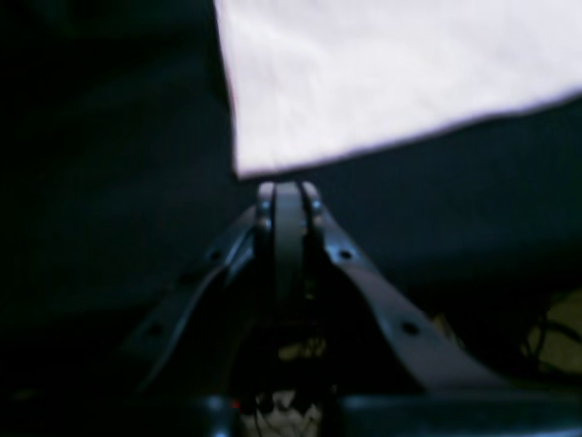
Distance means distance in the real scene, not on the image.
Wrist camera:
The spot at (490, 213) and the spot at (483, 113) sit about 4.6 centimetres from each other.
The estimated depth of the spot at (490, 213) from the camera is 13.7 centimetres.
The distance from the spot at (371, 65) to the spot at (527, 173) is 8.8 centimetres.
From where the picture was taken, the spot at (230, 254) is about 8.6 centimetres away.
From the lens, the spot at (527, 173) is about 13.8 centimetres away.
The estimated depth of the spot at (213, 275) from the camera is 7.8 centimetres.
A straight line from the spot at (68, 266) to the spot at (213, 275) would be 14.3 centimetres long.
